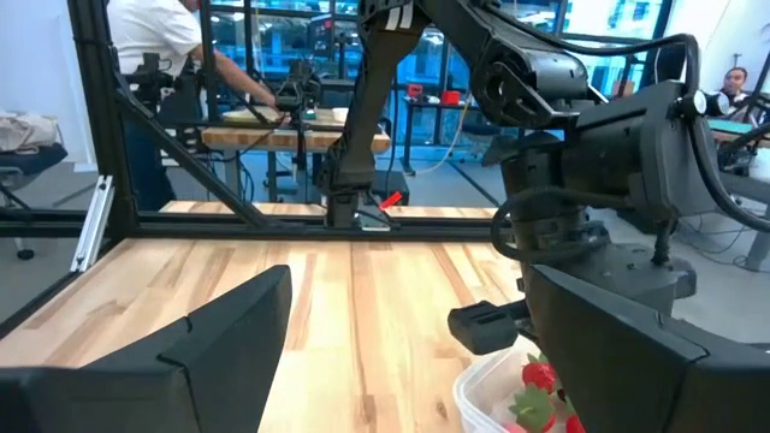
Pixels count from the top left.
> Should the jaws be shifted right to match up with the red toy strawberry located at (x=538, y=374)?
Yes
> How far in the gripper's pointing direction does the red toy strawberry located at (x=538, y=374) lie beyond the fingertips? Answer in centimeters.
~19.5 cm
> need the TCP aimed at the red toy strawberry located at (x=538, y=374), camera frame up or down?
Down
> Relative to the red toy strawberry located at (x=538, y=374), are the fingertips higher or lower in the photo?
Higher
